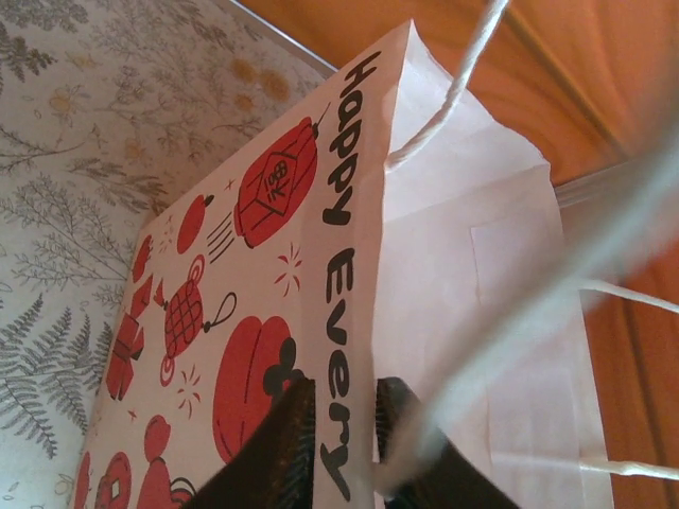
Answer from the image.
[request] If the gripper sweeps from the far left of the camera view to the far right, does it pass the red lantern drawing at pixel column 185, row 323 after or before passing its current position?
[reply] before
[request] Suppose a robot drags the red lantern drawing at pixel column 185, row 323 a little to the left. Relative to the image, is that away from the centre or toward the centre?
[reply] away from the centre
